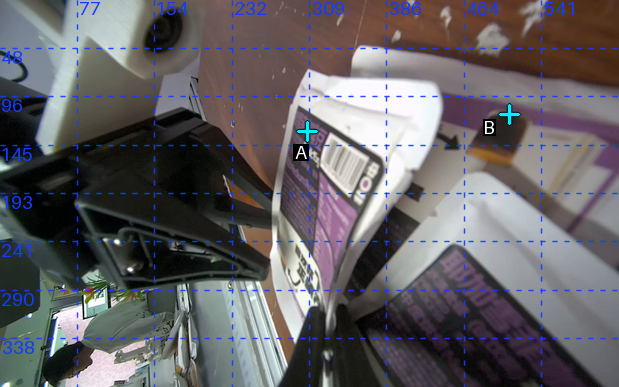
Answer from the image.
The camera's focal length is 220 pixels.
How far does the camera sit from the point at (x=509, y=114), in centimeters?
6.2 cm

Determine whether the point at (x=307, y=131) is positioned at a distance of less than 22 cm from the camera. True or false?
true

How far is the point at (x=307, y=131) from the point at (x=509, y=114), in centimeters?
7.3 cm

